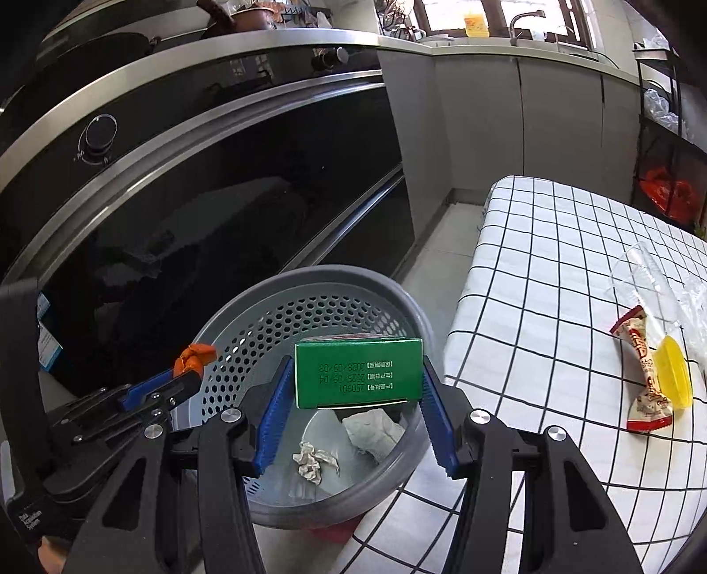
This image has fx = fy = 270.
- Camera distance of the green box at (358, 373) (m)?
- around 0.101 metres
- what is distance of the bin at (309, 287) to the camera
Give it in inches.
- around 12.7 inches
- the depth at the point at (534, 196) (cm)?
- around 36.3 centimetres
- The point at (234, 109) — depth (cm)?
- around 28.8 centimetres
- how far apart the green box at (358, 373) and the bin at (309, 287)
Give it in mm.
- around 231 millimetres
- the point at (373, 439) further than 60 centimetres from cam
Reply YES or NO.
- NO
